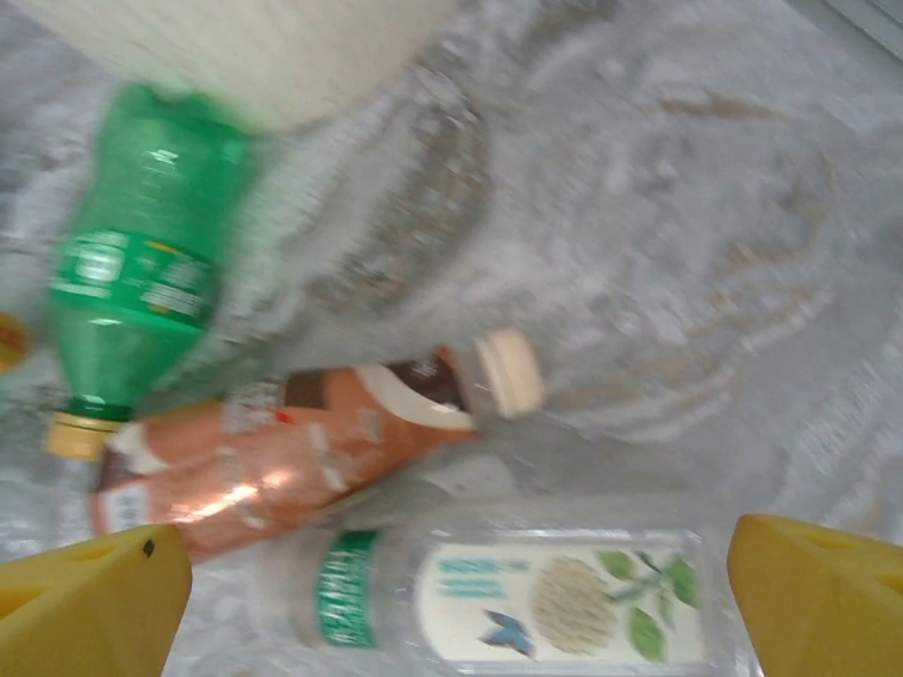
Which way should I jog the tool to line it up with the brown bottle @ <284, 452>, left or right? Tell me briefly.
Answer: The brown bottle @ <284, 452> is positioned to the gripper's left.
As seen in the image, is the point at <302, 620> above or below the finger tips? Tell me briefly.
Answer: The point at <302, 620> appears below the finger tips in the image.
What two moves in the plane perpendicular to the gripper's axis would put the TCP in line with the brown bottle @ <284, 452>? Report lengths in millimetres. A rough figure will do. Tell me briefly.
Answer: Move 57 millimetres to the left and 41 millimetres down.
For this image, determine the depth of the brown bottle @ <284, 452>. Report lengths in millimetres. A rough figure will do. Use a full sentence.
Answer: From the viewpoint of this photo, the brown bottle @ <284, 452> is 184 millimetres away.
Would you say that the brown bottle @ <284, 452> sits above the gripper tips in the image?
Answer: Yes.
